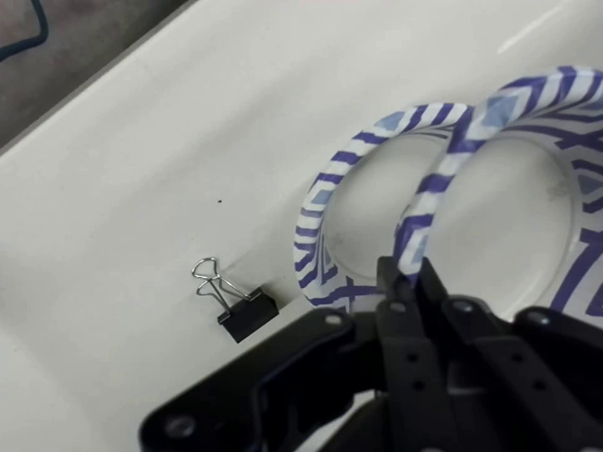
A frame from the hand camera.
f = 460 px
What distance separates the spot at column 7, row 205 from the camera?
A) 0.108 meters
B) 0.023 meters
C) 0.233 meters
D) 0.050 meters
C) 0.233 meters
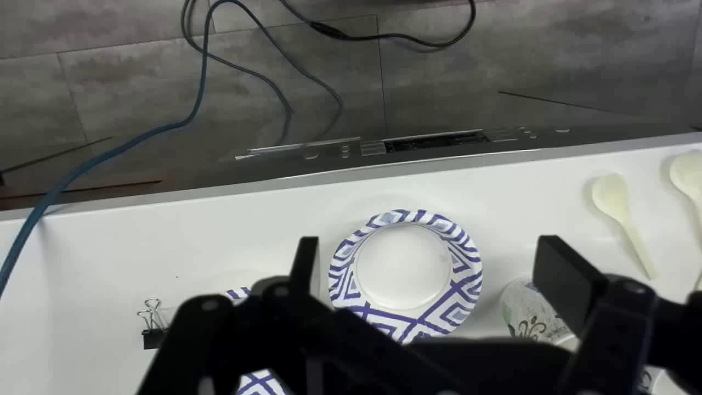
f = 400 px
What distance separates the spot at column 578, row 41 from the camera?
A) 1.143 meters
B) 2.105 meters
A) 1.143 meters
